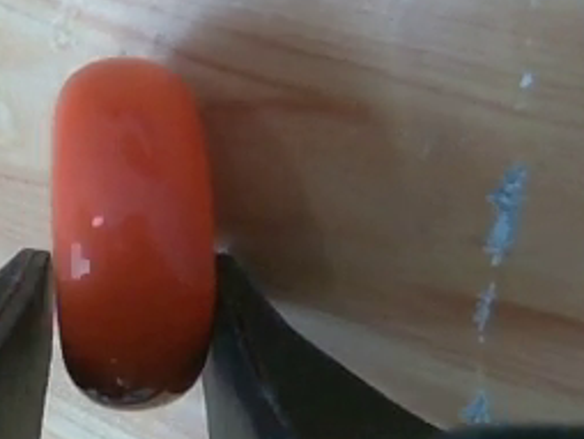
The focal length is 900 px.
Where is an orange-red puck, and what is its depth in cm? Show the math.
Position in the image: (129, 171)
Opposite edges: (127, 58), (139, 405)
Size in pixels = sqrt((139 - 127)**2 + (405 - 58)**2) = 347 px
Real size ~ 5.0 cm
Depth = focal length * real size / size in pixels = 900 * 5.0 / 347 = 13.0 cm
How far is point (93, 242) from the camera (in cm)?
11.9
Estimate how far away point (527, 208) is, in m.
0.114
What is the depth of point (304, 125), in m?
0.130
